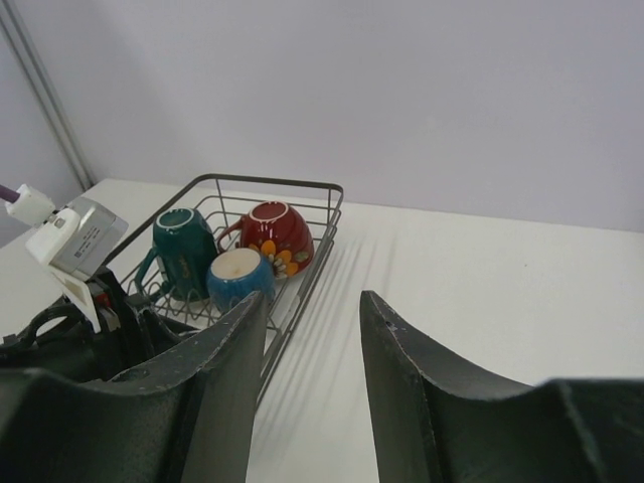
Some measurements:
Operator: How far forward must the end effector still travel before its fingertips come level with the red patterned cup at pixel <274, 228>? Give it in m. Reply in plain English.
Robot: Measured along the approach axis, the fingertips are short of the red patterned cup at pixel <274, 228> by 0.278 metres.
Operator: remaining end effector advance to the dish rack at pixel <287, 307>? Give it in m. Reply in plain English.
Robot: The remaining forward travel before the fingers are even with the dish rack at pixel <287, 307> is 0.204 metres.
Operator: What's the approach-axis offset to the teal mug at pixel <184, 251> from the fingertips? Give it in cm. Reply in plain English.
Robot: Along where the gripper points, the separation between its tips and the teal mug at pixel <184, 251> is 22.8 centimetres.
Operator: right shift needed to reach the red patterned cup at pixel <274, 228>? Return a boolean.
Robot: false
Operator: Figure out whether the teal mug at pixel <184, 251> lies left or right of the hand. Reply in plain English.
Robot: Relative to my fingers, the teal mug at pixel <184, 251> is on my left.
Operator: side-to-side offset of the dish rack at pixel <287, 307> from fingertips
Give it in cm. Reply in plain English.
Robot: Relative to the jaws, the side-to-side position of the dish rack at pixel <287, 307> is 4.3 centimetres to the left.
